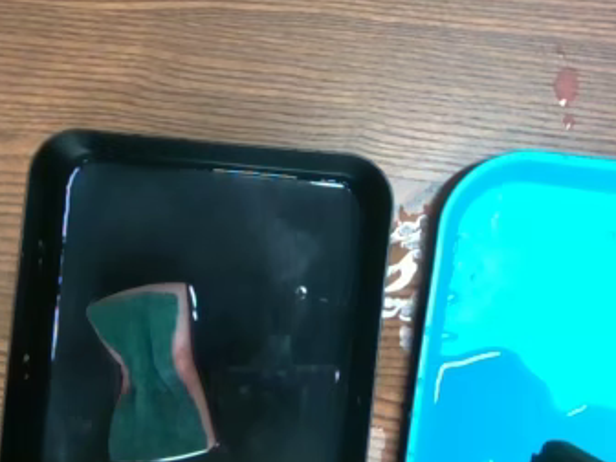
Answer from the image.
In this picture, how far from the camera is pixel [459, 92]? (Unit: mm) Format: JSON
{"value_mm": 352}
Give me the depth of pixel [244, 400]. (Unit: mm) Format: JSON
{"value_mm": 328}
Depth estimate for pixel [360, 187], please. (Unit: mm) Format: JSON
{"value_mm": 334}
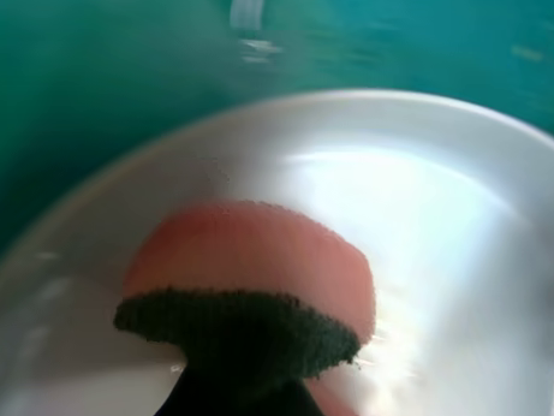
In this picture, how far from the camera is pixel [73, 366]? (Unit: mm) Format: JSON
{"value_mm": 100}
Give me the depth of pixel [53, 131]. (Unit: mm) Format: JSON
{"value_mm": 90}
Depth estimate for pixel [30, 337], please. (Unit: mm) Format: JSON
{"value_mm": 96}
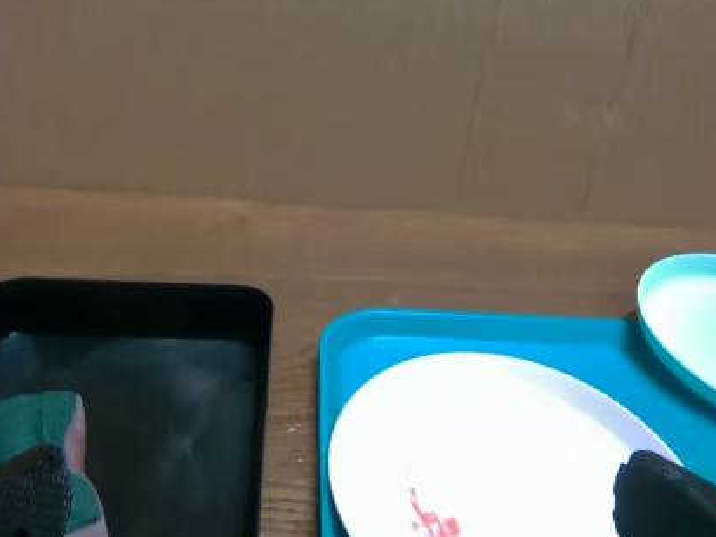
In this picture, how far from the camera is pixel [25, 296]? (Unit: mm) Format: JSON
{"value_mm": 355}
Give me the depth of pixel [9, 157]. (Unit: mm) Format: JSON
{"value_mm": 583}
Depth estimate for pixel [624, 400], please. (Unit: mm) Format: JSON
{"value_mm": 371}
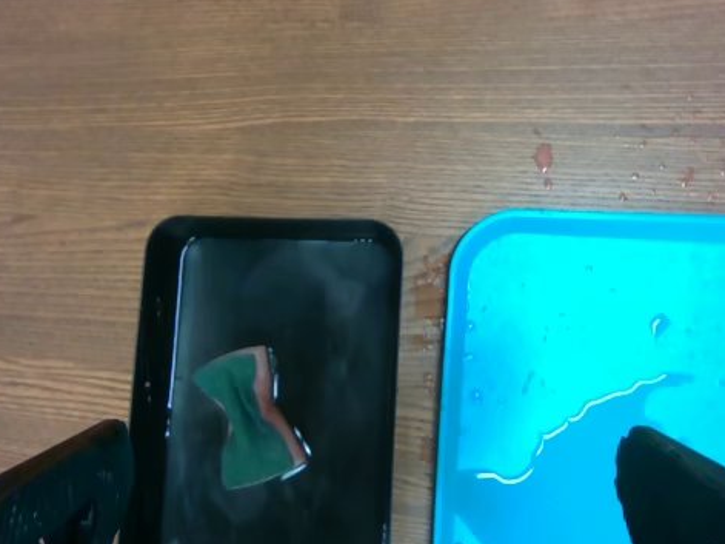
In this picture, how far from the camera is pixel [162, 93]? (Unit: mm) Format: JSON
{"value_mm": 424}
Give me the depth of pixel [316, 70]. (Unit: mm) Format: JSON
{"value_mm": 404}
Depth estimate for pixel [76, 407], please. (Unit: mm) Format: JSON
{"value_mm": 403}
